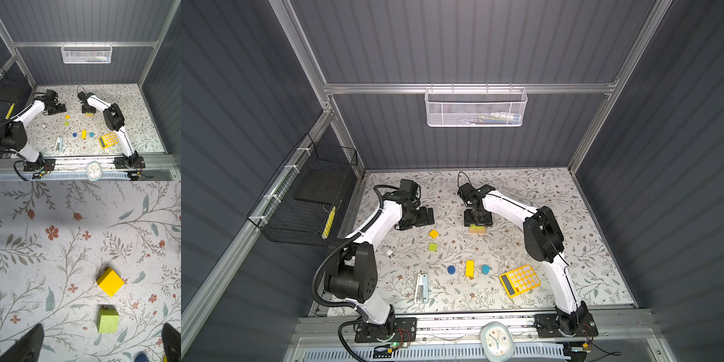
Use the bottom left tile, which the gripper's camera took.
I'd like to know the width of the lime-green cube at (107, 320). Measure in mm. Approx. 34 mm.
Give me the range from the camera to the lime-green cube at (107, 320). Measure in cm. Approx. 19.2 cm.
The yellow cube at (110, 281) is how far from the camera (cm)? Approx. 18.1 cm.
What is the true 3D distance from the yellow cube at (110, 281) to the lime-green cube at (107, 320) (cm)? Approx. 6.0 cm.
